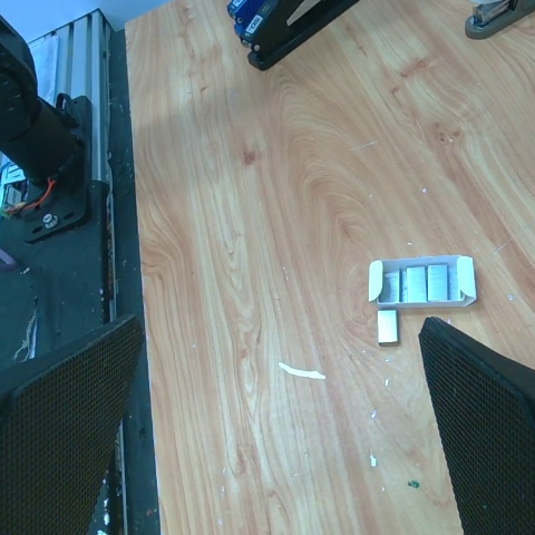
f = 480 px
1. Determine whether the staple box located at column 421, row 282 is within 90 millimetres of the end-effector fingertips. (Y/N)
N
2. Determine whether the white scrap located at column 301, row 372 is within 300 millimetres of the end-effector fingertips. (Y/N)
Y
